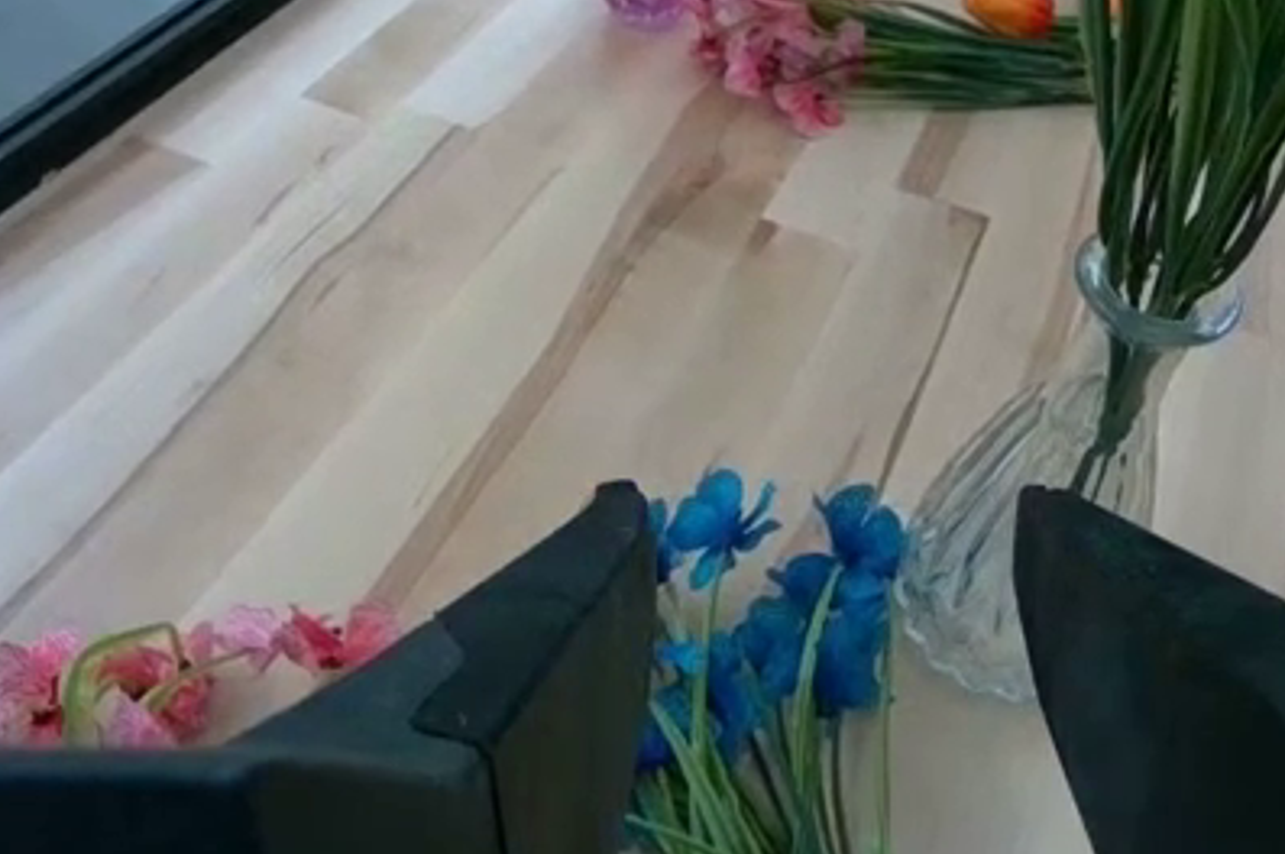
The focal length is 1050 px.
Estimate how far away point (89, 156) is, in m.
0.439
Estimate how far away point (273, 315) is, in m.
0.389
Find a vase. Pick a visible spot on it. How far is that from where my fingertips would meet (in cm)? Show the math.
Where the fingertips would meet: at (841, 530), depth ≈ 11.0 cm
Vase: at (1069, 435), depth ≈ 25.6 cm
Ahead = object depth − fingertip depth = 25.6 − 11.0 = 14.6 cm
Right of the fingertips ≈ 7.0 cm
Down from the fingertips ≈ 0.3 cm
Total distance = √(ahead² + right² + down²) = √(14.6² + 7.0² + 0.3²) = 16.2 cm
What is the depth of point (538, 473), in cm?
35.0
